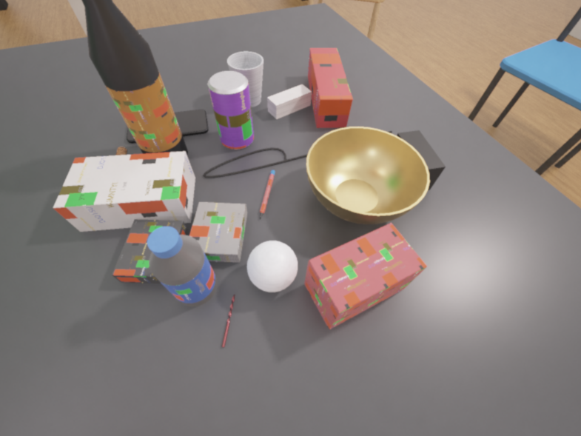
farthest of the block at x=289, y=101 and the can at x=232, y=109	The block
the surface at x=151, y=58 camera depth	383 mm
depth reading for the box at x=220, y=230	405 mm
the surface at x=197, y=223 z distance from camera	411 mm
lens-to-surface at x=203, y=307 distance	367 mm
